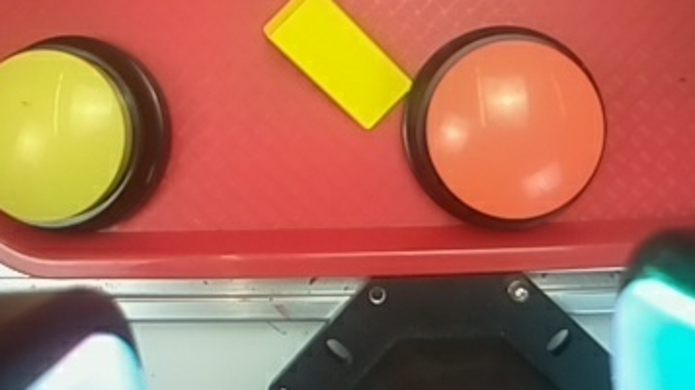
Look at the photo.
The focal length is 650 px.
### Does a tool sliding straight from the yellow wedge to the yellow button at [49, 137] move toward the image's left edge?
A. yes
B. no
A

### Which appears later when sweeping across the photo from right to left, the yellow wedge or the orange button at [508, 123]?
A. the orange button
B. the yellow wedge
B

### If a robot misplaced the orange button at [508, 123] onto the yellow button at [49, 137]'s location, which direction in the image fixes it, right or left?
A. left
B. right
B

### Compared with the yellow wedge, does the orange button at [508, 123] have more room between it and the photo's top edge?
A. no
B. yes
B

